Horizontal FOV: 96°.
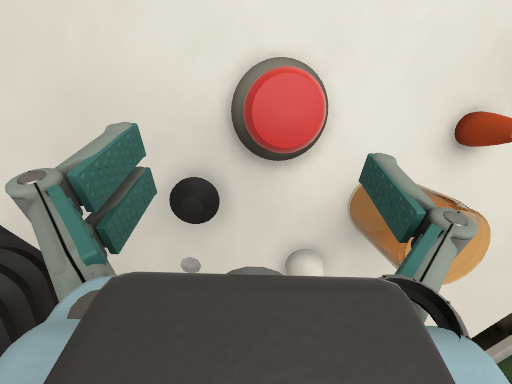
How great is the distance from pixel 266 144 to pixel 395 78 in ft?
0.596

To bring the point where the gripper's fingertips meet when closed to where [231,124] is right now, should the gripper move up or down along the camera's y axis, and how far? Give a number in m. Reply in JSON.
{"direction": "up", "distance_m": 0.066}

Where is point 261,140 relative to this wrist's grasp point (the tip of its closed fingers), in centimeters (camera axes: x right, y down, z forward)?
(0.6, -3.8, 11.5)

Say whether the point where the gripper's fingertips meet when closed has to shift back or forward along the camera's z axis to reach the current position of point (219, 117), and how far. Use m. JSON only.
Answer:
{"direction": "forward", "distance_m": 0.149}

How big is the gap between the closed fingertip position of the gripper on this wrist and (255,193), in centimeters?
18.4

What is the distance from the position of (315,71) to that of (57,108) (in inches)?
11.76

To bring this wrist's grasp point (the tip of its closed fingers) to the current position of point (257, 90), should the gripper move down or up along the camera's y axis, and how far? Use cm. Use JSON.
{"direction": "up", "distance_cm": 8.3}

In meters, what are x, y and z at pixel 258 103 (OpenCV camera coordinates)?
(0.002, -0.088, 0.231)

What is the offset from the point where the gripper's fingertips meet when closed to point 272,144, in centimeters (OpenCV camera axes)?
(1.7, -3.4, 11.4)

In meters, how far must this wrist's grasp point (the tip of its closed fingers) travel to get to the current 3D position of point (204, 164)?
0.179

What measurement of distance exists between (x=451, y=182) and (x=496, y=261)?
180 mm

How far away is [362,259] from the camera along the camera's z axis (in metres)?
0.362

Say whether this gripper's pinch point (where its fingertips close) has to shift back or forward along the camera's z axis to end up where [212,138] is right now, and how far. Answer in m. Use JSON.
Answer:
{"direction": "forward", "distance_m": 0.156}

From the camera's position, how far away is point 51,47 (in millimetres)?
247

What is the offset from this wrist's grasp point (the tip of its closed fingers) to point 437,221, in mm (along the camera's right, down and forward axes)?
(66, 27, -47)

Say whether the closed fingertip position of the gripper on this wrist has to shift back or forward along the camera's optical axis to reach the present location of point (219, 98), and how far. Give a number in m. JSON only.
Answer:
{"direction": "forward", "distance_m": 0.142}

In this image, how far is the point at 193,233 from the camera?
32.7cm

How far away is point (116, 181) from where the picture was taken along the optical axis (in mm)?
103

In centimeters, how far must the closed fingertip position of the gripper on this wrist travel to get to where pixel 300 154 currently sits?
17.4

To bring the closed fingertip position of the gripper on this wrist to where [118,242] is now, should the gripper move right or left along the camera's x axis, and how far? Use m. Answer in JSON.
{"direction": "left", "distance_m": 0.062}
